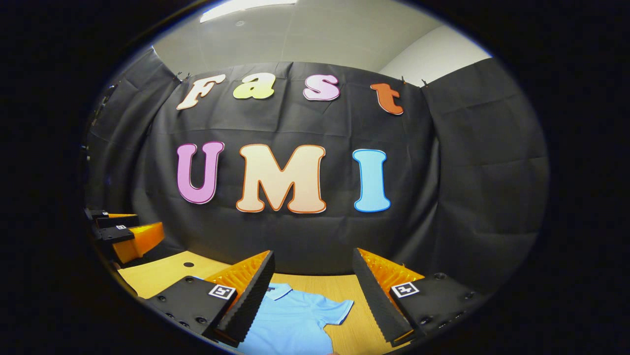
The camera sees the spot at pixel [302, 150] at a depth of 63.1 cm.
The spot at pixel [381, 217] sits 61.4 cm from the camera.
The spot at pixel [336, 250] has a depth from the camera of 58.4 cm.
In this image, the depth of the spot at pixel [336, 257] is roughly 58.2 cm.
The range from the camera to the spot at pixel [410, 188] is 65.2 cm.
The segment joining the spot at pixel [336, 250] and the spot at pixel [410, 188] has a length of 46.7 cm.
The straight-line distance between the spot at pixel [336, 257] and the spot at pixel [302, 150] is 52.5 cm.
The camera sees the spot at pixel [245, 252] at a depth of 55.4 cm.
